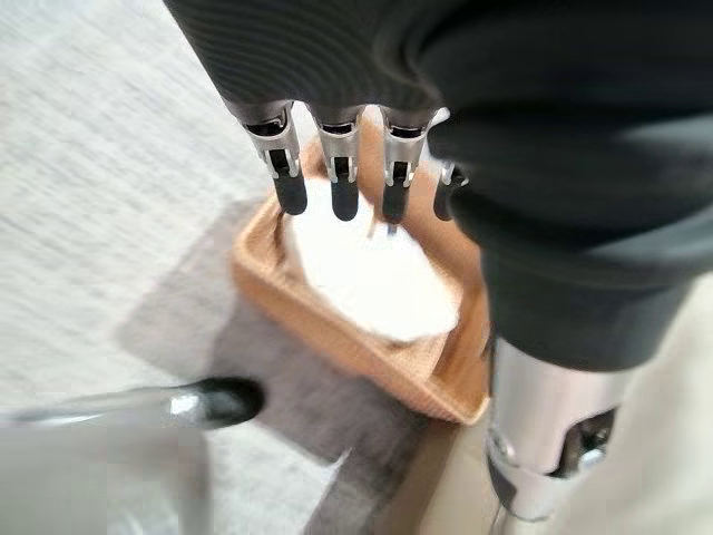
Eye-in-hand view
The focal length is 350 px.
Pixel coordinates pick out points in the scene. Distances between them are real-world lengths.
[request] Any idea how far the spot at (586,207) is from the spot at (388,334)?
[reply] 43.3 centimeters
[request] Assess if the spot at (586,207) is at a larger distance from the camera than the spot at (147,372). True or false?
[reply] false
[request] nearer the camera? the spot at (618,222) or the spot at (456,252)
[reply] the spot at (618,222)
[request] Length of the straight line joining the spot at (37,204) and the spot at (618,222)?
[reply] 67.2 centimeters
